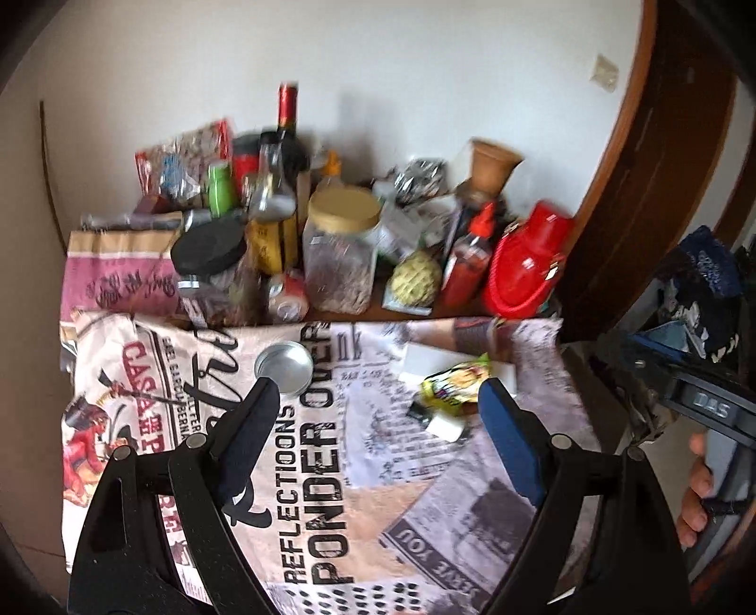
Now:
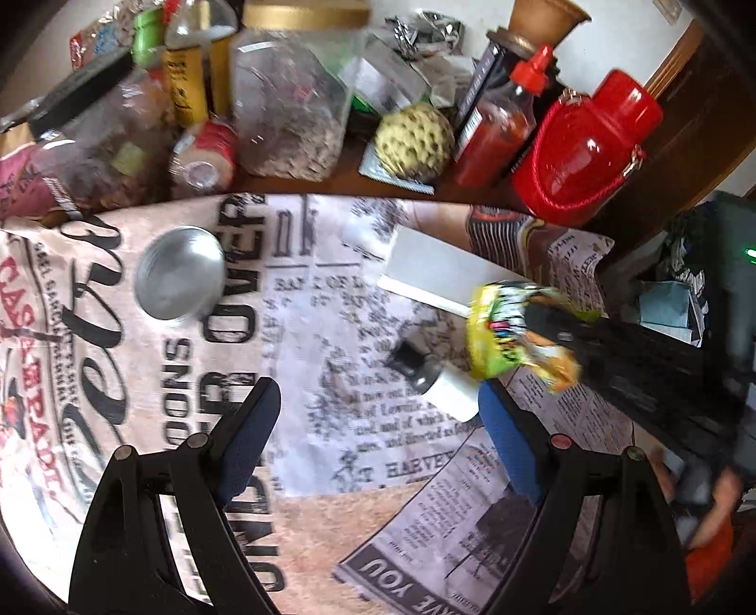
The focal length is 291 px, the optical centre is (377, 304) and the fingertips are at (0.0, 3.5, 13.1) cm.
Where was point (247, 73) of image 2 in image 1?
[316, 253]
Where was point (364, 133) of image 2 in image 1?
[384, 275]
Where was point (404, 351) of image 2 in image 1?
[414, 406]
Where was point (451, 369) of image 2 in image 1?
[442, 413]
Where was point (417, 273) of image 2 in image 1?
[421, 365]
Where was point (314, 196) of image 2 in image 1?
[358, 323]
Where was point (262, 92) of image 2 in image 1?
[325, 264]
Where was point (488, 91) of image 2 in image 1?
[458, 238]
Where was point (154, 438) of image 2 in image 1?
[269, 462]
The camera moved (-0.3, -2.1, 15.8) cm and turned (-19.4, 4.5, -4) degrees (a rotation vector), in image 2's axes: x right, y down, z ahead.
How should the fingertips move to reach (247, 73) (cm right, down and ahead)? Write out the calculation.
Match in image 1: (316, 253)
Lens distortion: too large to triangulate
Depth by eye: about 12.7 cm
Right of the camera: about -8.3 cm
Down from the camera: about -14.7 cm
From the fingertips = (right, down, depth) - fingertips = (-8.3, -14.7, 12.7) - (0.0, 3.5, 13.1) = (-8.3, -18.2, -0.4) cm
Between the fingers? no
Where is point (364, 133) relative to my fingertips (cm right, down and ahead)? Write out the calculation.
Match in image 1: (384, 275)
Lens distortion: too large to triangulate
Depth by eye: about 26.1 cm
Right of the camera: about -1.4 cm
Down from the camera: about -17.5 cm
From the fingertips = (right, down, depth) - fingertips = (-1.4, -17.5, 26.1) - (0.0, 3.5, 13.1) = (-1.4, -21.0, 13.0) cm
Between the fingers? no
